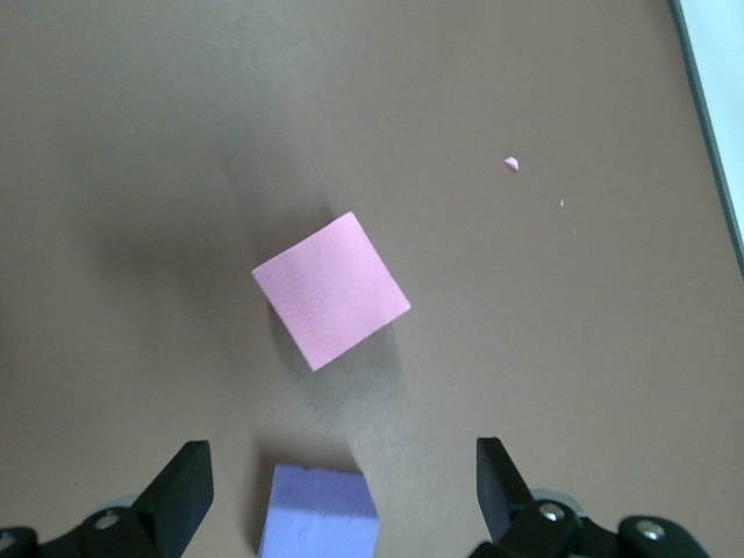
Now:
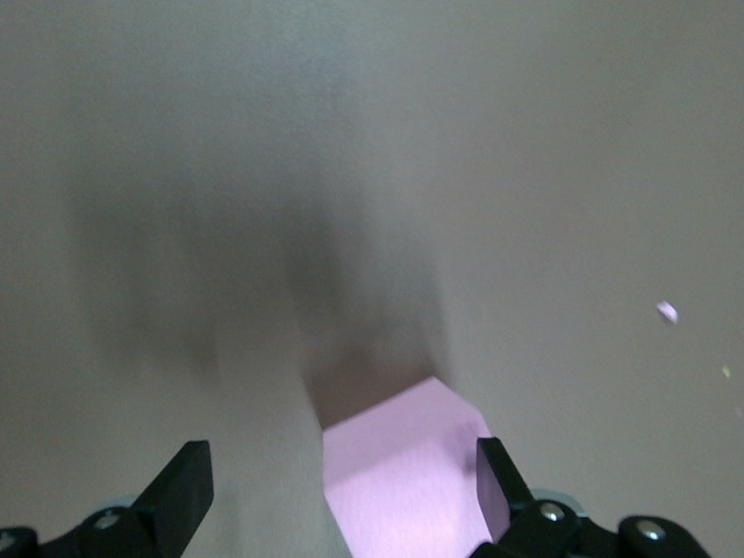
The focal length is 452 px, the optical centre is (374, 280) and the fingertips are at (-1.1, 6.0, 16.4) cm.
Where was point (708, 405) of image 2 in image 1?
[551, 229]
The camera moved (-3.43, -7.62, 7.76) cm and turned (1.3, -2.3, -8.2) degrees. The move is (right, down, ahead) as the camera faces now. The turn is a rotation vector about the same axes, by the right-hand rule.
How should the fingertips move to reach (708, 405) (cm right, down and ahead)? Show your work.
Match in image 1: (551, 229)
Lens distortion: small
Corrected for the turn = (551, 229) rotated by (-1.3, 2.3, 8.2) degrees = (577, 266)
Parallax in y = 266 - 405 = -139 px
Pixels from centre = 266 - 280 = -14 px
Depth = (focal length * move down - pixels from centre * move ahead) / parallax = (452 * (-7.62) - (-14) * 7.76) / (-139) = (-3444.24 - (-108.64)) / (-139) = -3335.6 / (-139) = 24.0 cm
Right of the camera ≈ 18.0 cm
Down from the camera ≈ 6.7 cm
Offset = (right, down, depth) - fingertips = (18.0, 6.7, 24.0) - (-1.1, 6.0, 16.4) = (19.1, 0.7, 7.6) cm
Between the fingers? no
